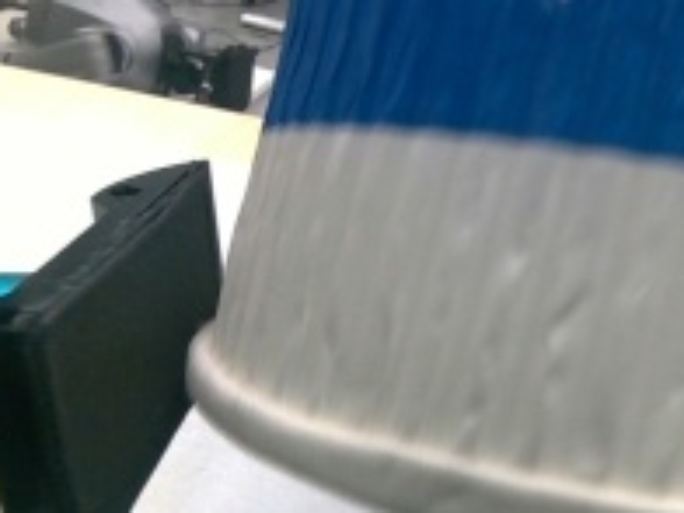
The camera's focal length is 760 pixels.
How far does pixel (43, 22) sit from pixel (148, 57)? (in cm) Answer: 26.7 cm.
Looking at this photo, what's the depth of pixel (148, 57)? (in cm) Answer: 190.4 cm.
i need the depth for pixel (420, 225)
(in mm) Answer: 62 mm.
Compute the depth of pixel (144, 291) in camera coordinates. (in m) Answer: 0.082 m.
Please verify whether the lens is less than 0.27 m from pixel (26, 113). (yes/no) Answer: No.
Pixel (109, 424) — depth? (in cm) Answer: 7.8 cm.
